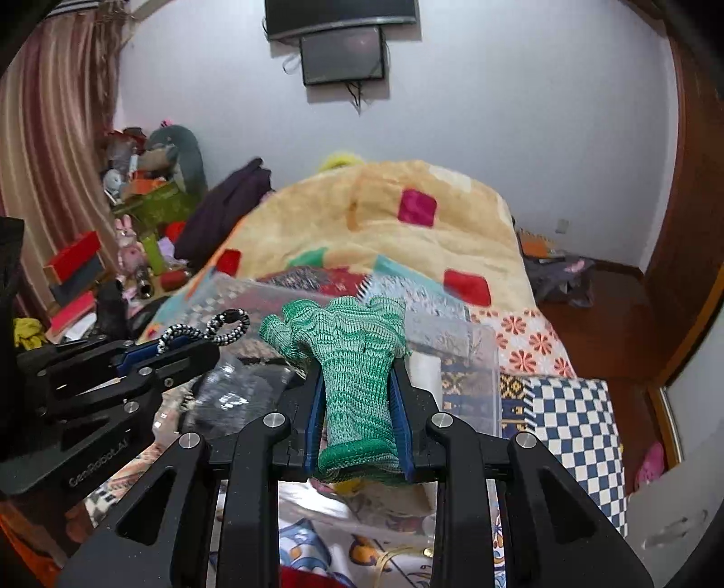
straight-line distance the green knit glove at pixel (349, 358) to point (254, 395) (centimeters):
9.8
farther from camera (the green knit glove at pixel (349, 358) vs point (552, 188)):
point (552, 188)
point (182, 224) range from camera (centimeters):
100.4
point (523, 178) z distance from camera (centimeters):
118.5
nearest pick (point (390, 122), point (278, 391)):
point (278, 391)
further back: point (254, 395) or point (552, 269):
point (552, 269)
